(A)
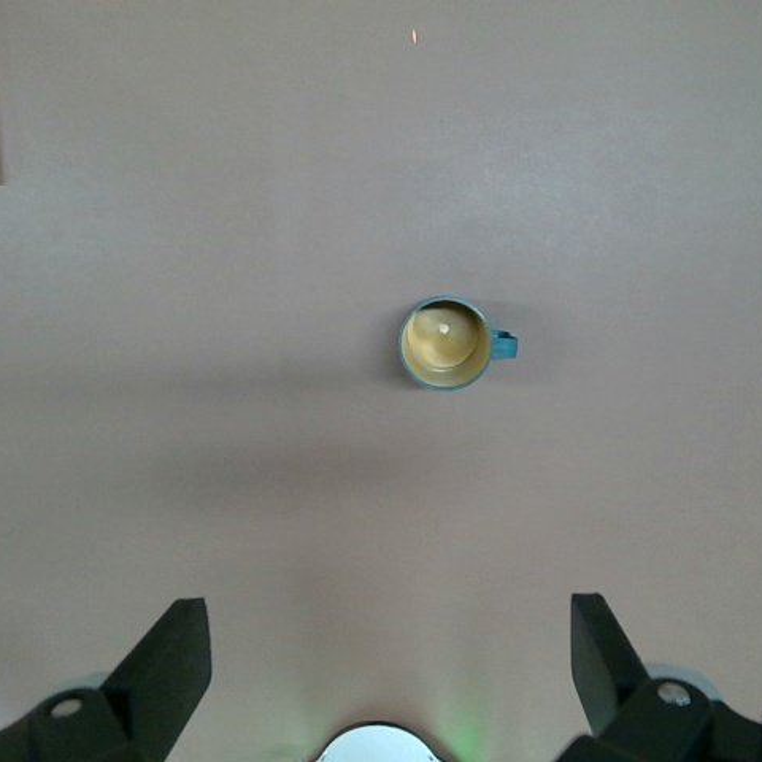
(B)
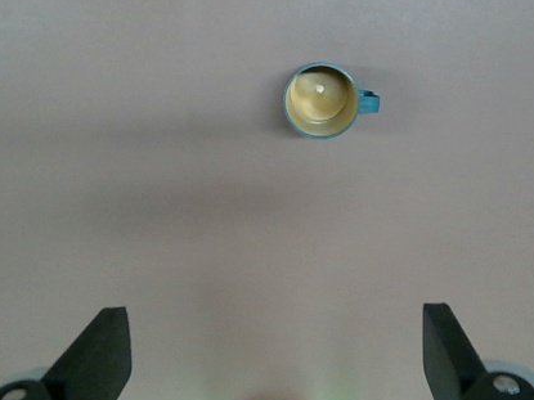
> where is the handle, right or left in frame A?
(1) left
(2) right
2
